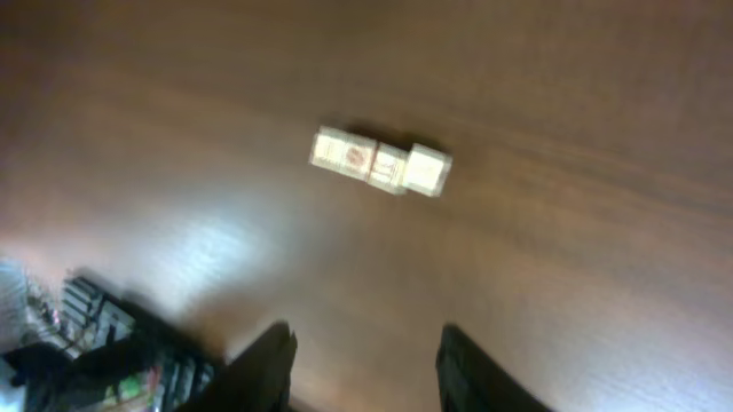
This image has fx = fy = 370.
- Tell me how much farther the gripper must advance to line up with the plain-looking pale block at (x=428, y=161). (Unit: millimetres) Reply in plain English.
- Moving straight along its axis, the tool tip reaches the level of the plain-looking pale block at (x=428, y=161) after 231 mm.
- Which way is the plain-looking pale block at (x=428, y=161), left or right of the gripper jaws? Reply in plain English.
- Relative to the gripper, the plain-looking pale block at (x=428, y=161) is on the right.
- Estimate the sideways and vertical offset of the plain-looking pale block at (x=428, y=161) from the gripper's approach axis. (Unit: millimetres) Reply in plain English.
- The alignment correction needed for the plain-looking pale block at (x=428, y=161) in the gripper's frame is 54 mm right and 27 mm down.
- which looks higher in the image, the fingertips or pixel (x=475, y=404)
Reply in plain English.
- In the image, the fingertips appear higher than pixel (x=475, y=404).
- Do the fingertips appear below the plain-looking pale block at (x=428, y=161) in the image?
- Yes.
